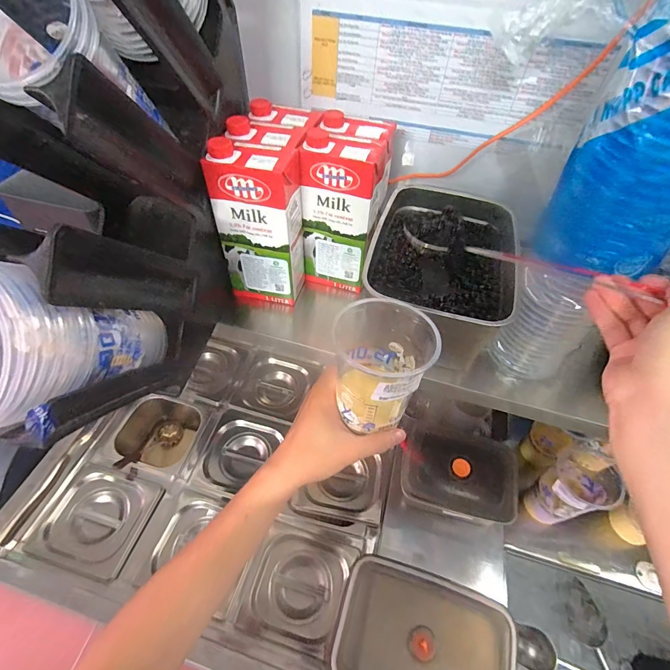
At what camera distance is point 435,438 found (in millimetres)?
633

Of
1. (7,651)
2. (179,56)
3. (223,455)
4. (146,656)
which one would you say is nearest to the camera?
(146,656)

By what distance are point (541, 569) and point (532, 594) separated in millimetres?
66

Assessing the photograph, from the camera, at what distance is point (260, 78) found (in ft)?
1.821

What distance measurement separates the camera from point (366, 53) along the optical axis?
1.635 ft

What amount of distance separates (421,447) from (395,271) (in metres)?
0.324

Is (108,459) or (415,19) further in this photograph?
(108,459)

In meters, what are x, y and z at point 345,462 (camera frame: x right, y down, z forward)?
(0.010, 0.123, 0.349)

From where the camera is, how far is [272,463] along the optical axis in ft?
1.156

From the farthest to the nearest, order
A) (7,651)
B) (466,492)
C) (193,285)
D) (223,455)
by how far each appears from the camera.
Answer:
1. (7,651)
2. (223,455)
3. (466,492)
4. (193,285)

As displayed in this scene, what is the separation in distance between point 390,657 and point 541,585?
0.530m

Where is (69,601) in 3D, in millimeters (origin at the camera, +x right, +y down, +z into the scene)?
(-401, 403, 544)

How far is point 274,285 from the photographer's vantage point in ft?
1.636

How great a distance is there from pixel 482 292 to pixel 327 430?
0.870 ft

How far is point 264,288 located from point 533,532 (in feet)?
2.063

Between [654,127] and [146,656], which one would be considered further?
[146,656]

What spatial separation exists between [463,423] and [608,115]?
1.638 ft

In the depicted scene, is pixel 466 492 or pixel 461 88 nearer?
pixel 461 88

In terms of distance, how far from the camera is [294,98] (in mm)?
566

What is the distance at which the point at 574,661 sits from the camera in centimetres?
76.8

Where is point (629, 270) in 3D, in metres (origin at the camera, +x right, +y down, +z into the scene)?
(0.261, -0.057, 0.319)

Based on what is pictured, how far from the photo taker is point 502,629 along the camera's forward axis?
53.5 centimetres

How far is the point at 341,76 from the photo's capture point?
20.75 inches
